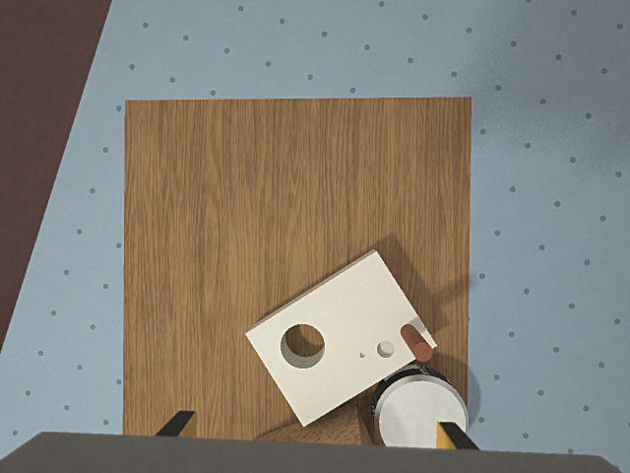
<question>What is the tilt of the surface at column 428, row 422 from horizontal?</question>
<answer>0°.</answer>
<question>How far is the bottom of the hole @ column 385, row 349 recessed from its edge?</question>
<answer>6 millimetres.</answer>
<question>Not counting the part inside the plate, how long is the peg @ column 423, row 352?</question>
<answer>57 millimetres.</answer>
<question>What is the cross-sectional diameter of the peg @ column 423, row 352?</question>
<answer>14 millimetres.</answer>
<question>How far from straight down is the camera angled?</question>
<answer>3°.</answer>
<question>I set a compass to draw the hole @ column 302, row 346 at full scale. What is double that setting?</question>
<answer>41 millimetres.</answer>
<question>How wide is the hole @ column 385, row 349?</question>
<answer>16 millimetres.</answer>
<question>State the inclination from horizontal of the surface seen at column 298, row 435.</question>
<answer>90°.</answer>
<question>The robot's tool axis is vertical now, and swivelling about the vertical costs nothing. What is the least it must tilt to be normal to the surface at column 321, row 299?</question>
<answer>0°.</answer>
